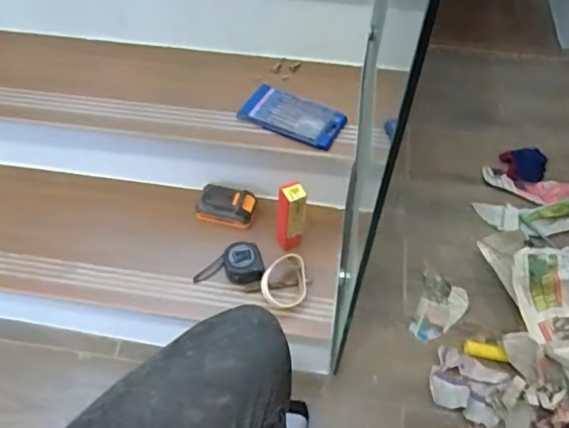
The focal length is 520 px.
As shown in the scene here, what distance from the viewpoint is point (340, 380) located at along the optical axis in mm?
1078

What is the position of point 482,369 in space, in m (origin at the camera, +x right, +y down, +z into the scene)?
(0.411, 0.322, 1.075)

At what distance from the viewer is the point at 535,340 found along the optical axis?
1.002 meters

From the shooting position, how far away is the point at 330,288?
3.217 ft

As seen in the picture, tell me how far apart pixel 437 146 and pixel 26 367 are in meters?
1.215

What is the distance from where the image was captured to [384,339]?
113.0cm

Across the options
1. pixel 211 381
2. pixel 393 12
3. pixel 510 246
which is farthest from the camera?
pixel 510 246

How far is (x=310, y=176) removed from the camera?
1008 mm

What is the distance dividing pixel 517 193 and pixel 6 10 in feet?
4.247

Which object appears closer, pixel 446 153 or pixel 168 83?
pixel 168 83

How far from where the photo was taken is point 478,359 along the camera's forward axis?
1.087 meters

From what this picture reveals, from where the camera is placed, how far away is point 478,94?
5.680 ft

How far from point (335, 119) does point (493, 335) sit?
0.591m

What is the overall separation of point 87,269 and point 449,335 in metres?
0.766

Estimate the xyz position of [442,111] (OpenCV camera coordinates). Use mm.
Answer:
(493, -321, 1614)

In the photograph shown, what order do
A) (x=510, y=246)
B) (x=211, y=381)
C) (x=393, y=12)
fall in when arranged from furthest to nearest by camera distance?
(x=510, y=246) > (x=393, y=12) > (x=211, y=381)

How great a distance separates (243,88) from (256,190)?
21.0cm

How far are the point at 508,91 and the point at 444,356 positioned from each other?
105.9 centimetres

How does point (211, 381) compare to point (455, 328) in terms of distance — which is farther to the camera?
point (455, 328)

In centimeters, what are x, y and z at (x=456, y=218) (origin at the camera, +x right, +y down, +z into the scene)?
(44.8, 1.1, 134.7)

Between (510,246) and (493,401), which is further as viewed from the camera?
(510,246)

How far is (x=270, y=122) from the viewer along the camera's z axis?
37.95 inches

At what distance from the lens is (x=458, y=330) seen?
1.135m
